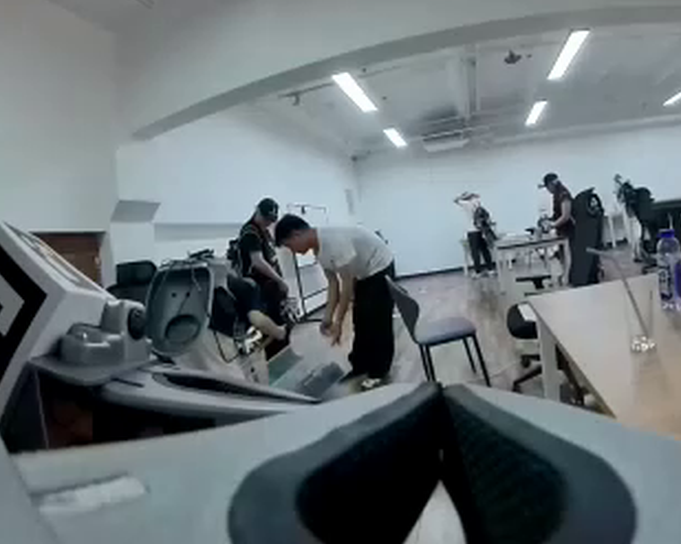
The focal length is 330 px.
For this image, determine the depth of pixel 170,1. [m] Round it. Digits only. -> 2.2
Depth to the cup near 642,335, please. [m] Round it. Digits only. -> 0.5
distance camera pixel 413,258
[m] Round it. Digits only. -> 5.7
what's the real distance pixel 382,164 to the cup near 642,335
[m] Round it. Digits only. -> 5.5
Which is nearer to the camera, would you say: pixel 148,102 or pixel 523,148? -> pixel 148,102
Range to pixel 596,227 (m)? Round it. Digits only. -> 1.4
I'm wondering how far pixel 148,102 is from pixel 523,148. [m] Round it. Digits only. -> 5.1
Could you estimate how far pixel 382,164 is from the camera (m)? Round it. Digits only. -> 5.7
